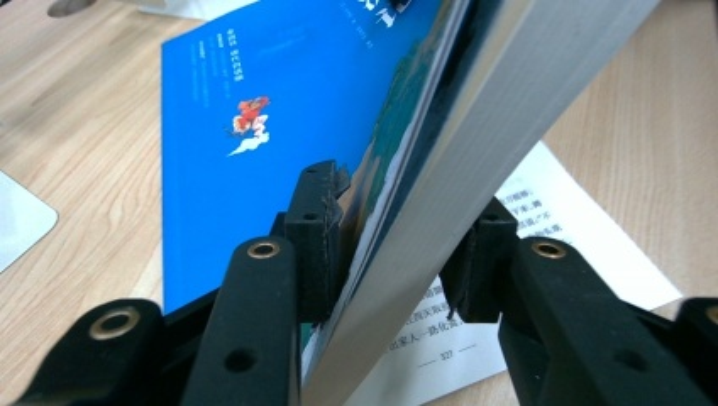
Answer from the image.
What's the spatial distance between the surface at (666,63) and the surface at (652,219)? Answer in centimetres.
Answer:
11.5 cm
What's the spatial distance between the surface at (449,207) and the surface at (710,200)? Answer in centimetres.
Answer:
16.4 cm
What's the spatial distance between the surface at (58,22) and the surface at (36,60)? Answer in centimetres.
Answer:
5.9 cm
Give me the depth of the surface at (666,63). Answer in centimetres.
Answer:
21.1 cm
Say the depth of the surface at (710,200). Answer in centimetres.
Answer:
16.0 cm
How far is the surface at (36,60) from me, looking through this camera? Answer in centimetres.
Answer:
29.7 cm
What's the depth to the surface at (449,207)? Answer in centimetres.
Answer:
6.9 cm
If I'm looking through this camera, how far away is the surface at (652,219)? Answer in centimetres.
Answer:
15.7 cm
